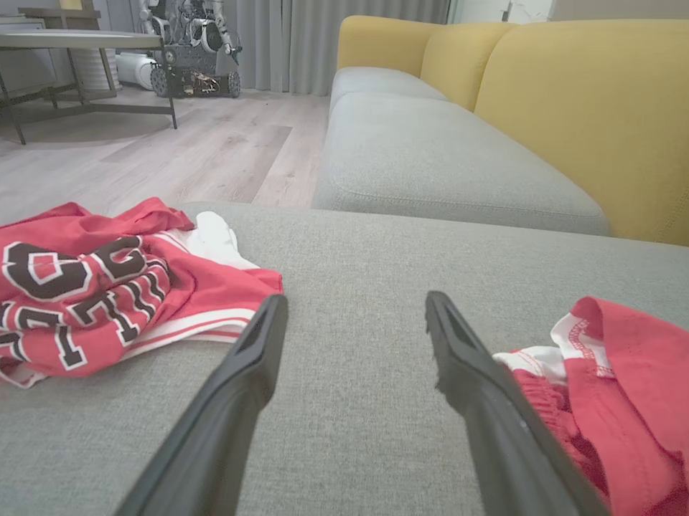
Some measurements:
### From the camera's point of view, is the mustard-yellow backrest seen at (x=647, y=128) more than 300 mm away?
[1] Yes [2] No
[1] Yes

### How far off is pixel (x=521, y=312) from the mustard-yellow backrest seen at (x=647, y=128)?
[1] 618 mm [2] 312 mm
[1] 618 mm

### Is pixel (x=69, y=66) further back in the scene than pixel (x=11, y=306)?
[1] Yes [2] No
[1] Yes

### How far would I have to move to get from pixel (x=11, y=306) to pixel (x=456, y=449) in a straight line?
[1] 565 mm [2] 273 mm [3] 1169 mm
[2] 273 mm

